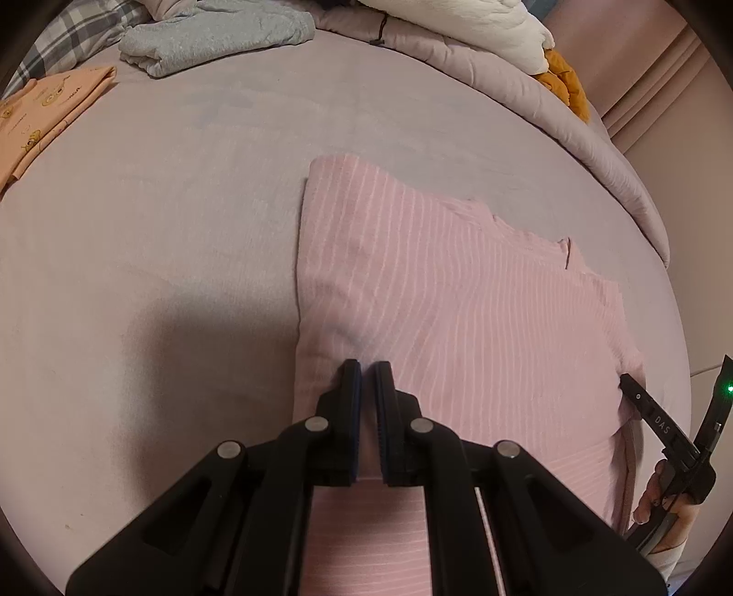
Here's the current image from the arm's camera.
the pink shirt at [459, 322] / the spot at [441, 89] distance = 35 cm
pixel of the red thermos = can't see any red thermos
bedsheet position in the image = [160, 230]
